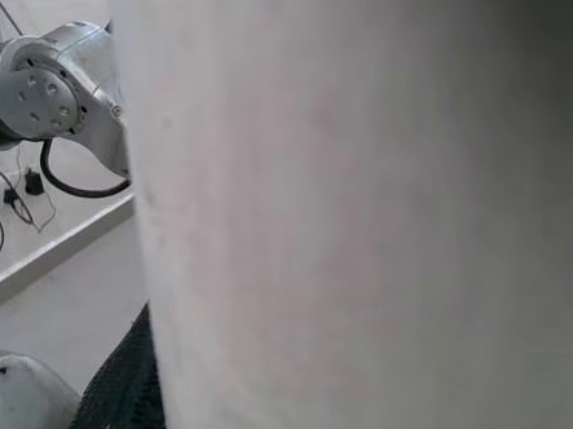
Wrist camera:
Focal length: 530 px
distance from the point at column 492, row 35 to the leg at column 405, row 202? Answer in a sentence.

distance from the point at column 492, row 35 to the leg at column 405, row 202 is roughly 1.6 centimeters

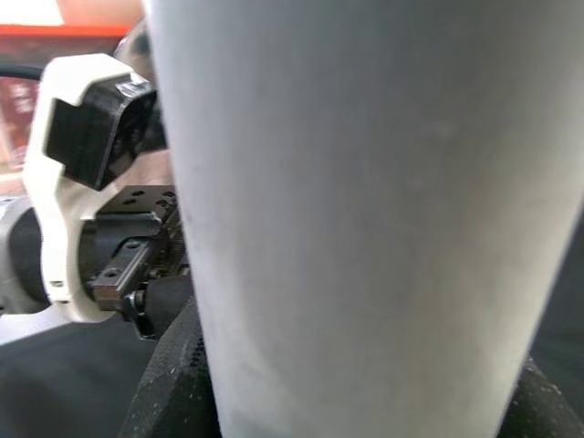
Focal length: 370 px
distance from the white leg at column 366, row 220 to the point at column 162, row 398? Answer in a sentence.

distance from the white leg at column 366, row 220 to the point at column 162, row 398 is roughly 4.5 centimeters

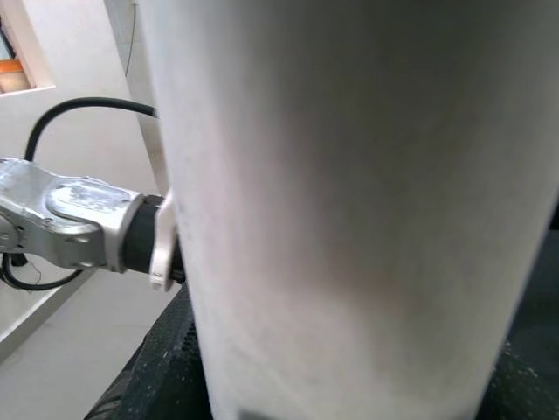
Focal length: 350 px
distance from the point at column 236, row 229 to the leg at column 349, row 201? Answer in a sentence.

distance from the point at column 236, row 229 to the leg at column 349, row 201 is roughly 1.7 centimeters

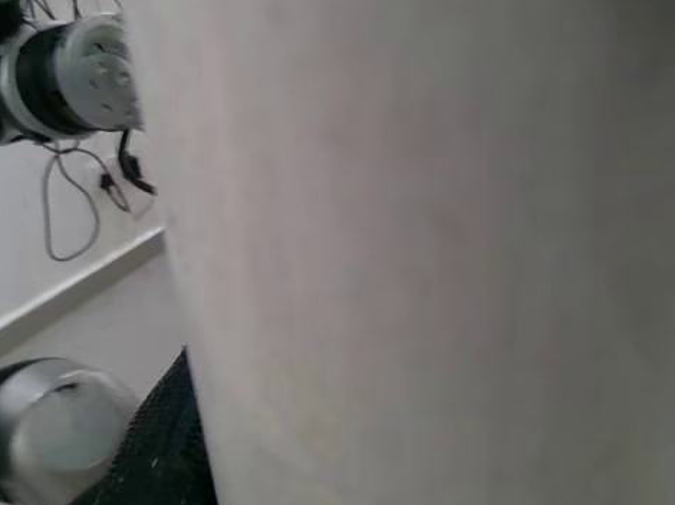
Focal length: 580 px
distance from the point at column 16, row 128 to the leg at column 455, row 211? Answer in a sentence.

distance from the point at column 16, row 128 to the leg at column 455, row 211 is roughly 36.9 centimeters

